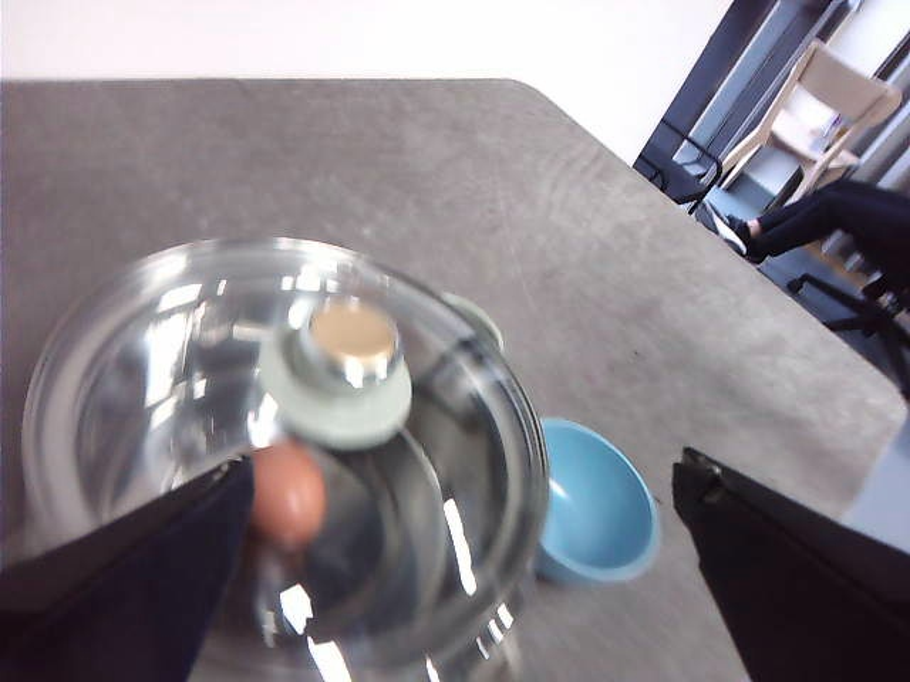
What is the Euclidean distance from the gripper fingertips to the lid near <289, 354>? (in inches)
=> Around 6.9in, I'd say.
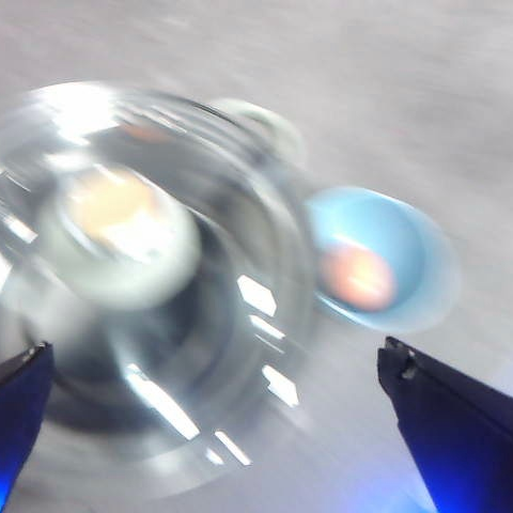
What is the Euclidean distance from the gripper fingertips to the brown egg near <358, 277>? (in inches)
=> Around 11.7in, I'd say.
